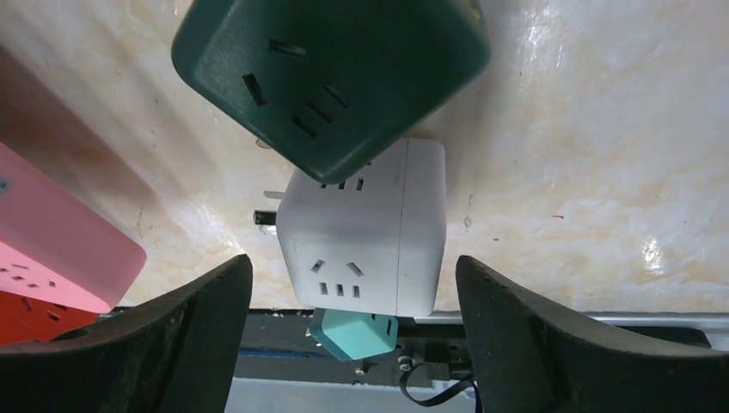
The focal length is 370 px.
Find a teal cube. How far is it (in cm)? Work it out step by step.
Position in the image: (352, 335)
Endpoints: (309, 332), (396, 341)
Span in the image = √((396 − 309)² + (341 − 332)²) = 87 px
True span ≈ 5.8 cm
Depth = focal length × true span / span in the image = 370 × 5.8 / 87 = 24.7 cm
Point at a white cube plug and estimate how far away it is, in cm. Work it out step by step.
Position in the image: (361, 228)
Endpoints: (276, 227), (445, 227)
Span in the image = 445 − 276 = 169 px
True span ≈ 5.7 cm
Depth = focal length × true span / span in the image = 370 × 5.7 / 169 = 12.5 cm
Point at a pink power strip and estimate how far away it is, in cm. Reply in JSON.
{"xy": [56, 249], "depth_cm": 14.8}
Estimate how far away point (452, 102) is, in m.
0.145
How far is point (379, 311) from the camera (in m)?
0.150
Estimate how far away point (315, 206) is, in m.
0.125
